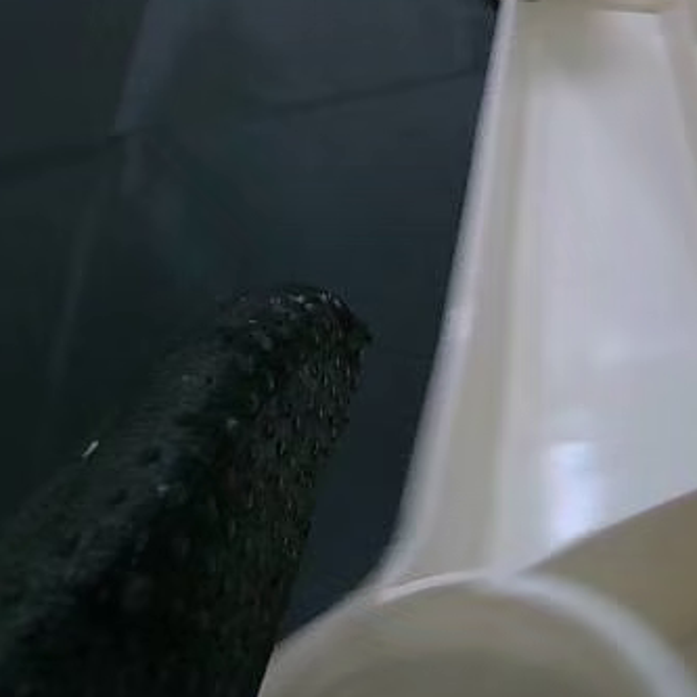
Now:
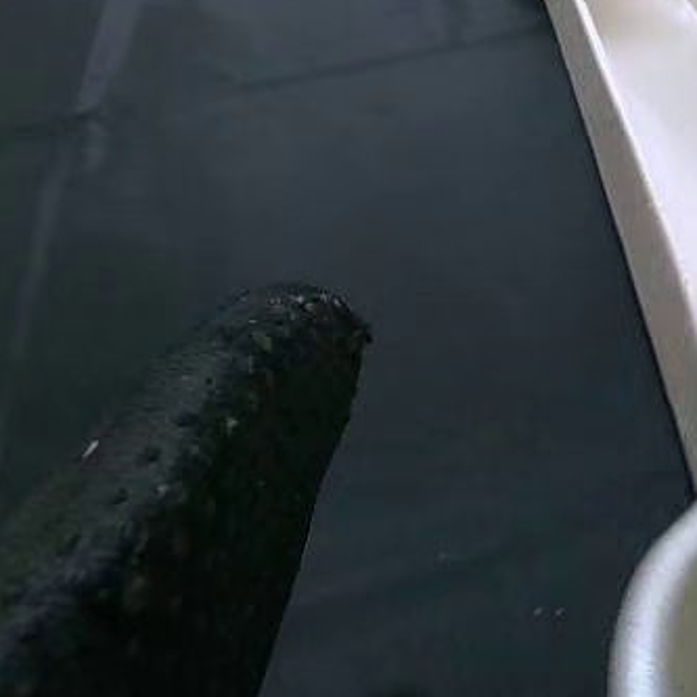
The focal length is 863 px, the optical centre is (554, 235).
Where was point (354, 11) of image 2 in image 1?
[382, 33]
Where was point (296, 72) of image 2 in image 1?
[324, 94]
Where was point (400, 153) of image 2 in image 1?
[424, 176]
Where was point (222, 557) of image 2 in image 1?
on the gripper
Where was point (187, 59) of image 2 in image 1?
[220, 81]
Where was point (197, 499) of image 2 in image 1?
on the gripper
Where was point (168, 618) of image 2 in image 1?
on the gripper
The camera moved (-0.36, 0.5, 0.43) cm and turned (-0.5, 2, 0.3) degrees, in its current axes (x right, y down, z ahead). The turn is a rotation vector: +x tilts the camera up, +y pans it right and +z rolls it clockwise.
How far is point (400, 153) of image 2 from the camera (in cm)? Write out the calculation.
In image 1: (424, 176)
Lens distortion: small
Without the rotation = (424, 176) rotated by (0.5, -2, -0.3) degrees = (393, 169)
Shift in y = 169 - 153 = 16 px
Pixels from centre = 169 - 235 = -66 px
Depth = (focal length * move down - pixels from centre * move ahead) / shift = (863 * 0.5 - (-66) * 0.43) / 16 = (431.5 - (-28.38)) / 16 = 459.88 / 16 = 28.7 cm
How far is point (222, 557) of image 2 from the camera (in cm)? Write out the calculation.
In image 1: it moves with the camera, so can't triangulate
Depth by eye ≈ 6.8 cm
